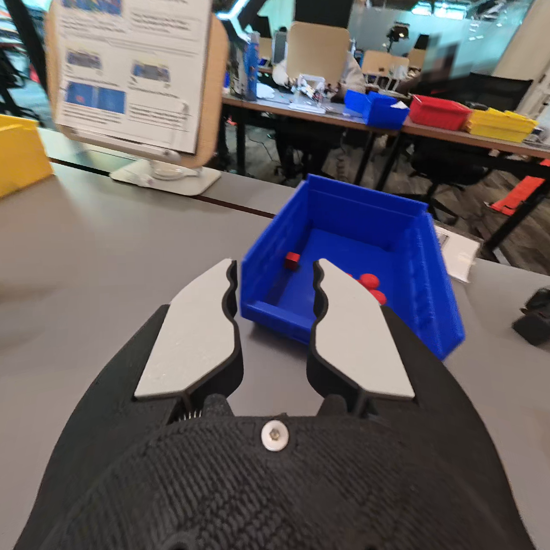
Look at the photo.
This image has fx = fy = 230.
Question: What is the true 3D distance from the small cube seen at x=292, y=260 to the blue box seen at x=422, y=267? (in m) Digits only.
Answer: 0.18

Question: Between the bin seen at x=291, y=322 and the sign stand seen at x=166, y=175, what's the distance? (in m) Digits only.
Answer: 0.51

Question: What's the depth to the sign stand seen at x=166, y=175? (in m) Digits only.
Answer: 0.56

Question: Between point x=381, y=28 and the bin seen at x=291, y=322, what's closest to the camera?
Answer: bin seen at x=291, y=322

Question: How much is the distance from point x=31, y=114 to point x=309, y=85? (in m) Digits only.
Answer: 3.52

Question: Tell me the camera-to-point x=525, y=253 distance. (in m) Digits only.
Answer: 1.96

